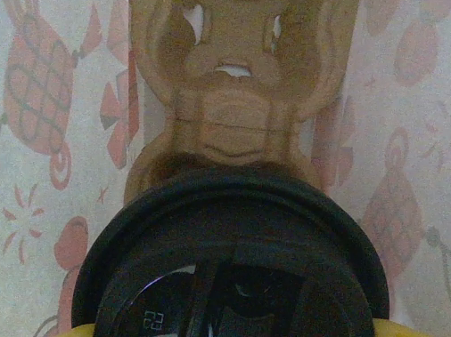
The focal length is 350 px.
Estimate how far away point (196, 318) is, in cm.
7.9
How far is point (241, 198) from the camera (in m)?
0.087
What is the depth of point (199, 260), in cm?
7.3
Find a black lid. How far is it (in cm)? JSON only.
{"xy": [232, 288], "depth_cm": 7.7}
